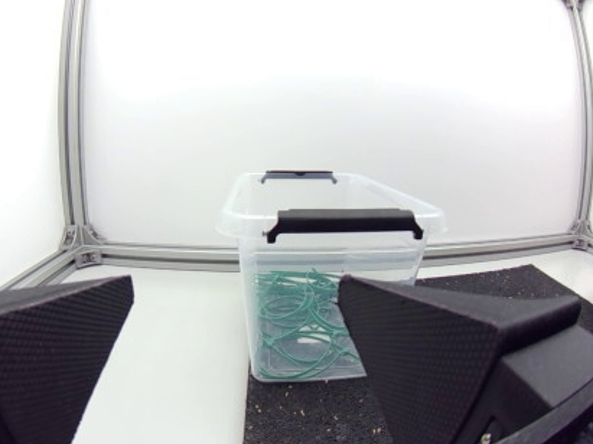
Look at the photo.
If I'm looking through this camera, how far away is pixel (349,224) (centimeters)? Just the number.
23.3

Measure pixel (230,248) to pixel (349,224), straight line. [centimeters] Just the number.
42.2

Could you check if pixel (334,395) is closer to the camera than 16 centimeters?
nope

